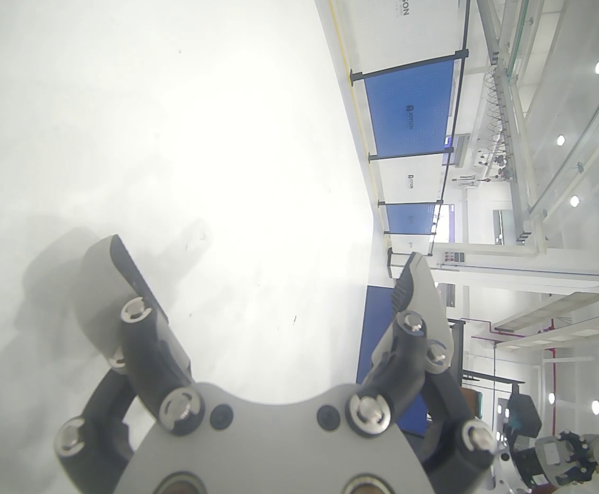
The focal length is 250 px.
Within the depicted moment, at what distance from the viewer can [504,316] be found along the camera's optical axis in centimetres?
822.4

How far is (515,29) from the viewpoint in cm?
480.2

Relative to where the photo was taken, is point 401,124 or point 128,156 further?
point 401,124

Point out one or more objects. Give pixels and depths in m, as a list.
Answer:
- white table (108, 122): 0.104 m

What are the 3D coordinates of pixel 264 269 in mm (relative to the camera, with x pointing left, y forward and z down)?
(33, 238, 21)

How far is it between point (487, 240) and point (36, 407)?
7.943 m

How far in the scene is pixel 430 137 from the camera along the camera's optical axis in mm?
3465

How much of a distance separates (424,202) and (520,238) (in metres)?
3.154

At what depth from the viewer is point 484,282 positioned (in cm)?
645.1

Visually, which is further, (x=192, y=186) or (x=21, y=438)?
(x=192, y=186)

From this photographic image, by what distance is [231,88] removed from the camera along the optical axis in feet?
0.587

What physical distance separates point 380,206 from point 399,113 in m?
2.318

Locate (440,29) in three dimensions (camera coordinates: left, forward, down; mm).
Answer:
(-1328, 2296, -2041)

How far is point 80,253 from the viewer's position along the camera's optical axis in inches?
3.83

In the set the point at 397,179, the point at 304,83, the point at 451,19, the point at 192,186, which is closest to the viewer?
the point at 192,186

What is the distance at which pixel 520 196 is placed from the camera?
231.62 inches

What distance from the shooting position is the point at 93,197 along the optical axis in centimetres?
10.1

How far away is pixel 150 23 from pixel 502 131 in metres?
8.207
